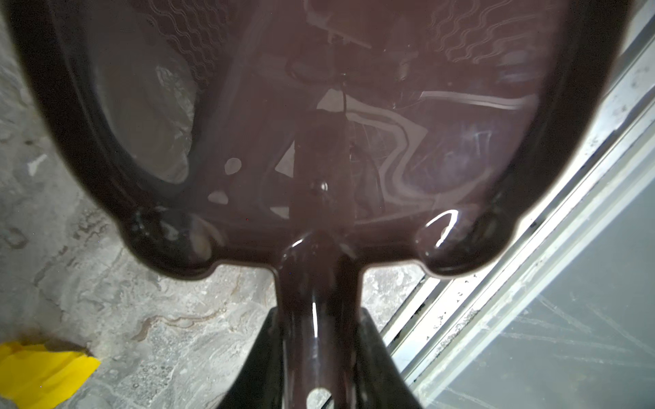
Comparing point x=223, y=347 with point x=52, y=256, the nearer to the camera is point x=52, y=256.
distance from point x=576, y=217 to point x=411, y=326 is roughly 5.4 in
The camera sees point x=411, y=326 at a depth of 7.4 in.
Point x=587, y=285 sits 7.0 in from the camera.
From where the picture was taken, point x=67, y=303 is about 6.1 in away.
